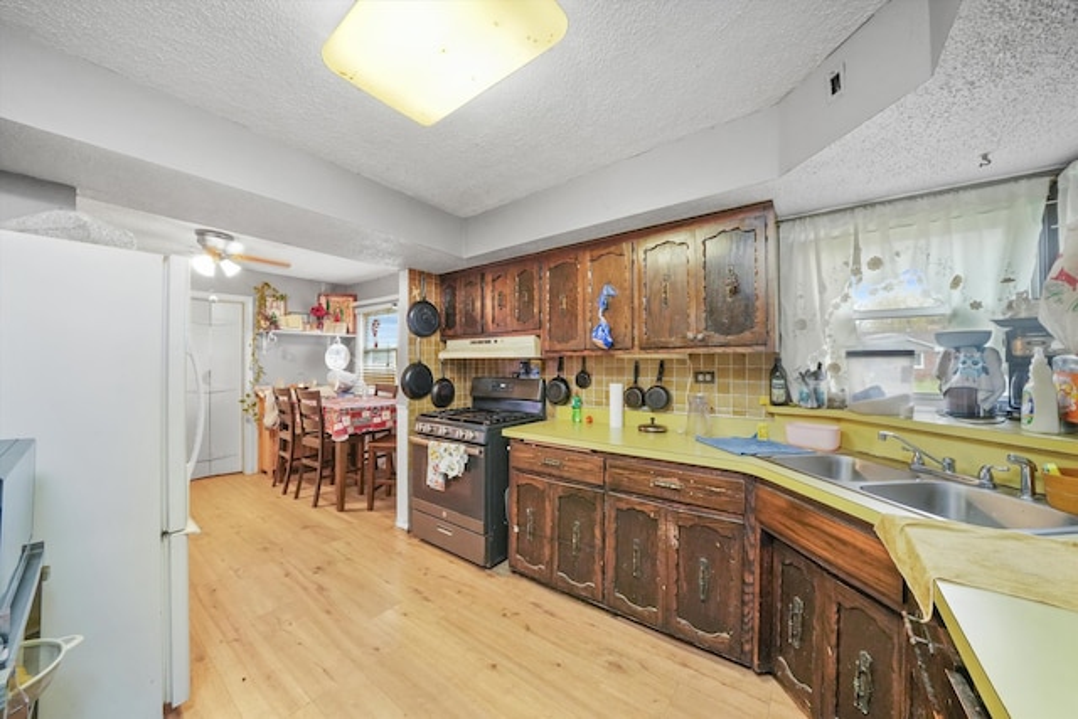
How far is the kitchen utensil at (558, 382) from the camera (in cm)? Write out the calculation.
Endpoints: (557, 358), (567, 403)
Physical size ≈ 33.9 cm
Size in pixels = √((567 - 557)² + (403 - 358)²) = 46 px
Focal length ≈ 400 px
Distance = focal length · physical size / size in pixels = 400 · 33.9 / 46 = 294.8 cm
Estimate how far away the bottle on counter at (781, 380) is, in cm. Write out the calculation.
Endpoints: (775, 356), (784, 405)
Physical size ≈ 26.8 cm
Size in pixels = √((784 - 775)² + (405 - 356)²) = 50 px
Distance = focal length · physical size / size in pixels = 400 · 26.8 / 50 = 214.4 cm
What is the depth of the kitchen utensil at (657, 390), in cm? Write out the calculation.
Endpoints: (659, 361), (668, 409)
Physical size ≈ 30.9 cm
Size in pixels = √((668 - 659)² + (409 - 361)²) = 49 px
Distance = focal length · physical size / size in pixels = 400 · 30.9 / 49 = 252.2 cm
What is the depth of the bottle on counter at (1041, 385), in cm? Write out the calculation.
Endpoints: (1041, 346), (1040, 433)
Physical size ≈ 30.2 cm
Size in pixels = √((1041 - 1040)² + (433 - 346)²) = 87 px
Distance = focal length · physical size / size in pixels = 400 · 30.2 / 87 = 138.9 cm
